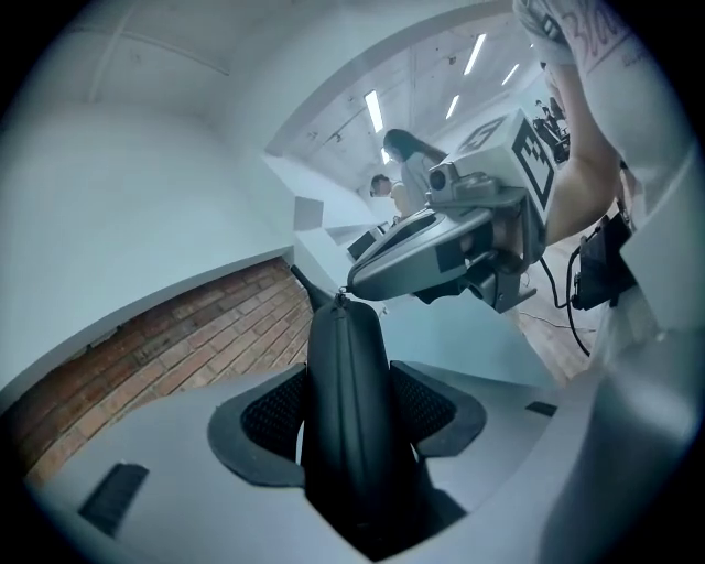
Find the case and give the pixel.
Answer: column 347, row 420
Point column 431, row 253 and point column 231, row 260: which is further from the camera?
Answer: Point column 231, row 260.
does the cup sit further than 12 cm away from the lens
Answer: Can't see any cup.
